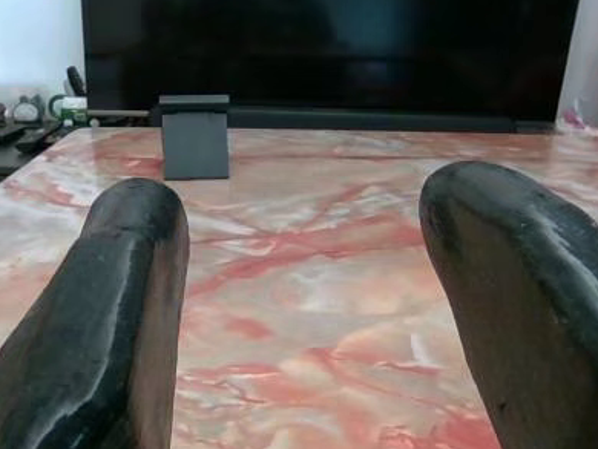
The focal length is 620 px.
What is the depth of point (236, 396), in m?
0.290
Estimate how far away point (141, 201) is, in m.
0.086
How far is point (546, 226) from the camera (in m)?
0.072
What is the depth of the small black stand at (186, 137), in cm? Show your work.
True span: about 6.6 cm
Edge pixels: (162, 138), (228, 136)
Apparent span = sqrt((228 - 162)^2 + (138 - 136)^2) = 66 px
Depth = focal length * true span / apparent span = 620 * 6.6 / 66 = 62.0 cm
